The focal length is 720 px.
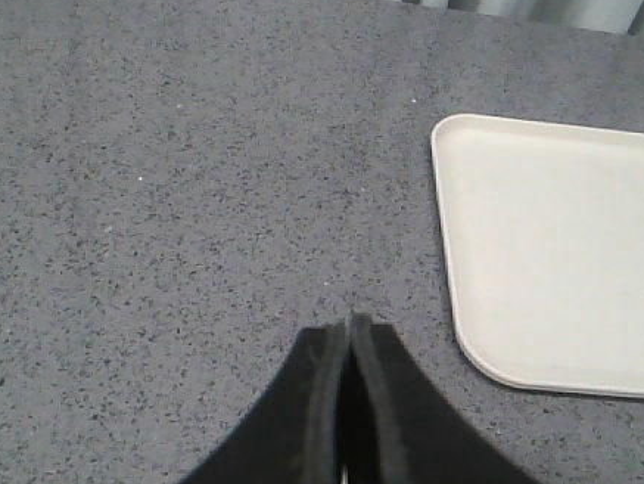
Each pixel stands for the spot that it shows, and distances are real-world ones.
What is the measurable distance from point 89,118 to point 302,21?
20.1 centimetres

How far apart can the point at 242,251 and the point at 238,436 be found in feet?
1.12

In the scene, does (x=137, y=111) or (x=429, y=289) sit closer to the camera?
(x=429, y=289)

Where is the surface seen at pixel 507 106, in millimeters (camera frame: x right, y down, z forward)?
(143, -104, 550)

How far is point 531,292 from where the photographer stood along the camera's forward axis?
43.1 centimetres

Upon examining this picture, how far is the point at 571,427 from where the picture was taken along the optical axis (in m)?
0.38

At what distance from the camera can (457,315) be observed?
15.64 inches

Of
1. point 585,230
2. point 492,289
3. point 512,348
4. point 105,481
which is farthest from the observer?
point 585,230

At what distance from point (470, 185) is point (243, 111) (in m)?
0.17

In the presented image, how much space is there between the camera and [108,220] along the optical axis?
1.396ft

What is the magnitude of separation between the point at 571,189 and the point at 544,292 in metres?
0.10

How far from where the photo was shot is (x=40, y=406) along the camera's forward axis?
1.147ft

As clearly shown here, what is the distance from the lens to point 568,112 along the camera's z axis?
55.5cm

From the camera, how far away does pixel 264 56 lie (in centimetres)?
54.9

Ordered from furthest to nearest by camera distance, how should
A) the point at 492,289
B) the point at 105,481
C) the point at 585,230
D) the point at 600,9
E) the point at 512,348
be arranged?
the point at 600,9, the point at 585,230, the point at 492,289, the point at 512,348, the point at 105,481

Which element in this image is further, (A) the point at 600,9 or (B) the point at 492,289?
(A) the point at 600,9

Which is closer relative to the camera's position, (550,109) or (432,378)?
(432,378)

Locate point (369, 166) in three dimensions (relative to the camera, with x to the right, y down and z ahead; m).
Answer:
(0.032, -0.051, 0.486)

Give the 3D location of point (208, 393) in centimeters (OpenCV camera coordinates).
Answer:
(-5.6, 7.4, 36.4)

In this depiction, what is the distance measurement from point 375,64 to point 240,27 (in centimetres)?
11.0

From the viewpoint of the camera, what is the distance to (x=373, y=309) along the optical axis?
41.0 cm

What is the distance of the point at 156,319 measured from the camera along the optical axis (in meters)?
0.39

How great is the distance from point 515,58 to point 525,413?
1.080 ft
